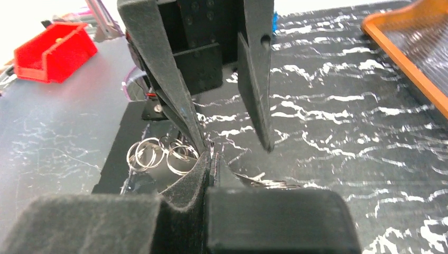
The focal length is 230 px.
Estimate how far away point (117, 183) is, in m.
0.357
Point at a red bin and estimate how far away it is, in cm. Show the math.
Pixel: (52, 55)
Edges: (21, 78), (86, 33)
Size in the image = √((86 − 21)² + (78 − 33)²) = 79 px
Actual size ≈ 19.3 cm
Depth = focal length × actual size ÷ size in the image = 230 × 19.3 ÷ 79 = 56.2 cm
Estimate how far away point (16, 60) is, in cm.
56.1
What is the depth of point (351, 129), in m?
0.357
